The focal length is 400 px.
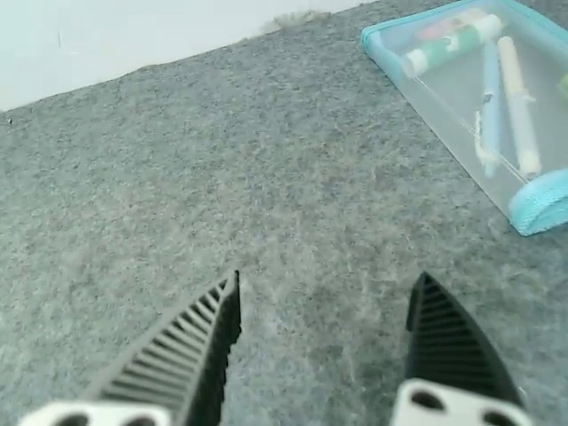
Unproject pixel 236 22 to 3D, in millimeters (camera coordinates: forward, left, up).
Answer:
(356, 41, 171)

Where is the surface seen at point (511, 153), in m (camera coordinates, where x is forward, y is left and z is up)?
(0.231, -0.131, 0.036)

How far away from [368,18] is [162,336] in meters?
0.317

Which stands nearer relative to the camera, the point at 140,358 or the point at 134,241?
the point at 140,358

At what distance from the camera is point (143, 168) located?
0.956ft

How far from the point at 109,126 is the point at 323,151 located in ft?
0.594

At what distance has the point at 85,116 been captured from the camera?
33.9 centimetres

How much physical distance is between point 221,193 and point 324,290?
9.7cm

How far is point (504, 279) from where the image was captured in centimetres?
19.5

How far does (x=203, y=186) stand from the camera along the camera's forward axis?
26.9 centimetres

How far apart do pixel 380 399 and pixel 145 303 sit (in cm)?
13.7

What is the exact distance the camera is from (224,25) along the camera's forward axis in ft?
1.171

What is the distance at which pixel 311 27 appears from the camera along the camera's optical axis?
34.0 cm

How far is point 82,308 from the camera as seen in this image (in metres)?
0.240

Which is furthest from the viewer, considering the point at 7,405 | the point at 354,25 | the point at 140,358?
the point at 354,25

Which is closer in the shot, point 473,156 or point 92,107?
point 473,156

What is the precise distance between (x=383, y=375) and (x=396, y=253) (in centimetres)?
6.3

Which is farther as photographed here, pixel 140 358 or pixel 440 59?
pixel 440 59

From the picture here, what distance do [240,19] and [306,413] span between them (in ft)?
1.043

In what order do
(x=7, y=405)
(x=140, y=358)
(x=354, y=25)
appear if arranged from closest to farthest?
(x=140, y=358) → (x=7, y=405) → (x=354, y=25)

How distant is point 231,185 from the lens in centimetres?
26.5

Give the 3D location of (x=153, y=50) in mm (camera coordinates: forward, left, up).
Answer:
(363, 117, 150)

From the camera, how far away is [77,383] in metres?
0.215
